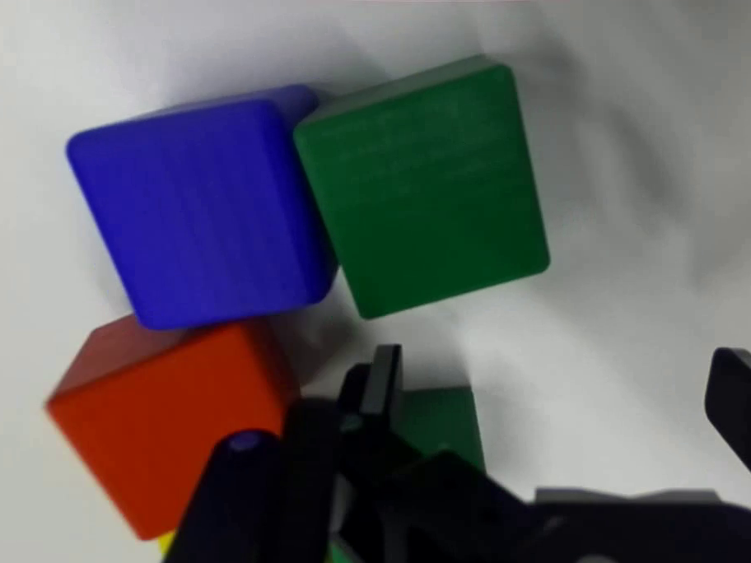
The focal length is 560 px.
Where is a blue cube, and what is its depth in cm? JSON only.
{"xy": [200, 215], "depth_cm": 13.1}
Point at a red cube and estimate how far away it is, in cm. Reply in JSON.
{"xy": [172, 429], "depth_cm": 15.6}
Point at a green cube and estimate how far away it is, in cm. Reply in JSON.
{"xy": [451, 424], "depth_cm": 19.3}
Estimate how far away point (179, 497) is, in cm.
16.5
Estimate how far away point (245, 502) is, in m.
0.089
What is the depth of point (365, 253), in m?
0.137
